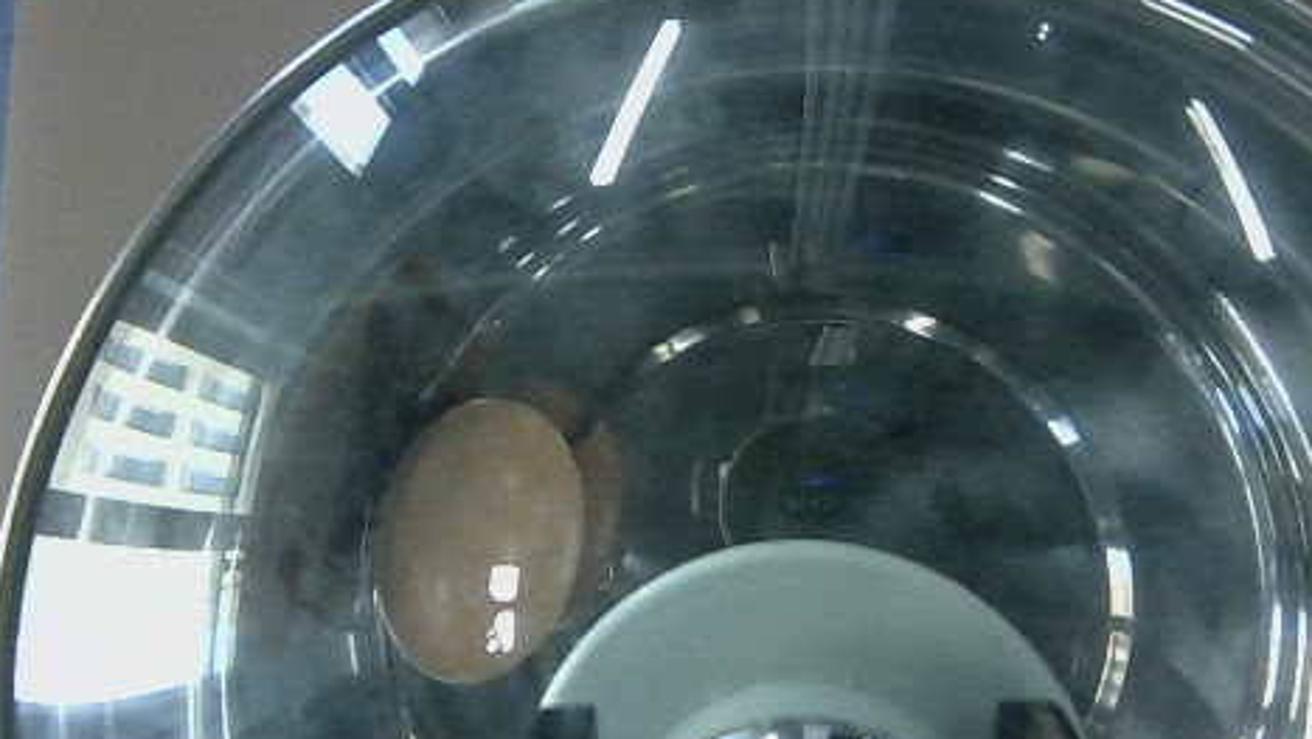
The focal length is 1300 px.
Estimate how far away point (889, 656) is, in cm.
16.4
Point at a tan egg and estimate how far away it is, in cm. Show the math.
Position in the image: (479, 509)
Endpoints: (477, 400), (477, 681)
Apparent size = 681 - 400 = 281 px
Actual size ≈ 5.7 cm
Depth = focal length × actual size / apparent size = 1300 × 5.7 / 281 = 26.4 cm
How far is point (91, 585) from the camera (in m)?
0.208
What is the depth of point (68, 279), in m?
0.351
